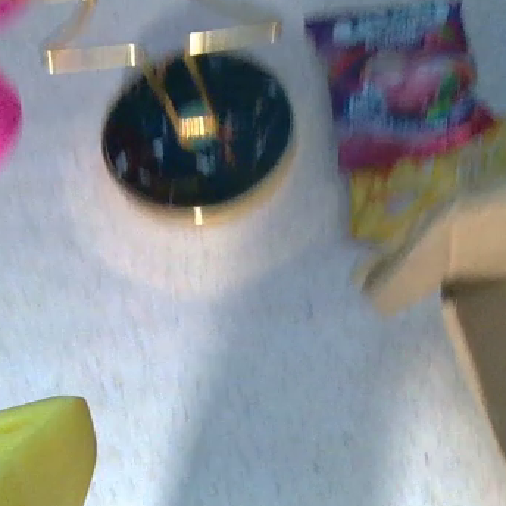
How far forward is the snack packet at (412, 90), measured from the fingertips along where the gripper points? 367 mm.
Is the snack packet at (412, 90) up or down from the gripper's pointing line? Down.
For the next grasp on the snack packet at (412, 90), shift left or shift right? Right.
